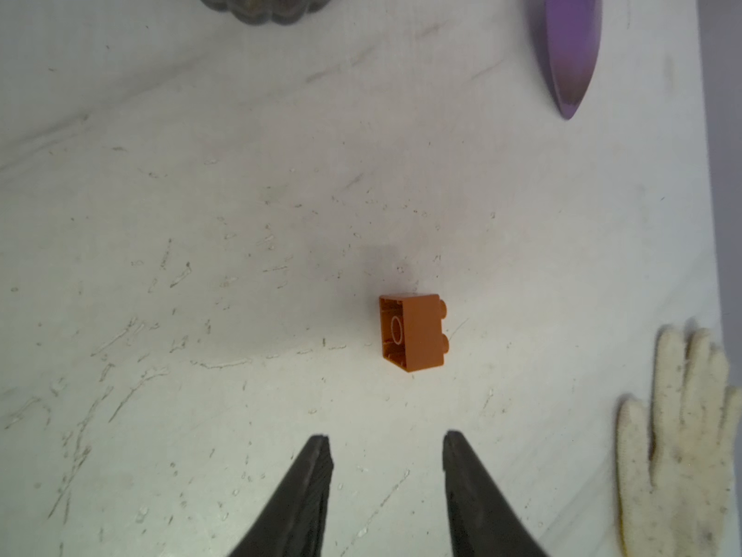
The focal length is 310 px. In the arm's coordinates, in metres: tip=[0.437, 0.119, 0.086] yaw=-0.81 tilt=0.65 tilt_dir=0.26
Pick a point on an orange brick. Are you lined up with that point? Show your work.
Orange brick: pixel (413, 333)
Where the gripper would land if lowered vertically: (339, 390)
Offset right in the image ≈ 0.028 m
Offset up in the image ≈ 0.029 m
Image right, in the arm's axes = (cos(yaw), sin(yaw)) = (cos(-0.81), sin(-0.81)) = (0.689, -0.724)
Image up, in the arm's axes = (-sin(yaw), cos(yaw)) = (0.724, 0.689)
Move = offset right · image right + offset up · image up = 0.028 · (0.689, -0.724) + 0.029 · (0.724, 0.689) = (0.040, 0.000) m
Goal = tip + move = (0.437, 0.119) + (0.040, 0.000) = (0.477, 0.119) m
Distance to move = √(0.040² + 0.000²) = 0.040 m
Lined up (within 0.02 m)? 0.040 ≥ 0.02, so no
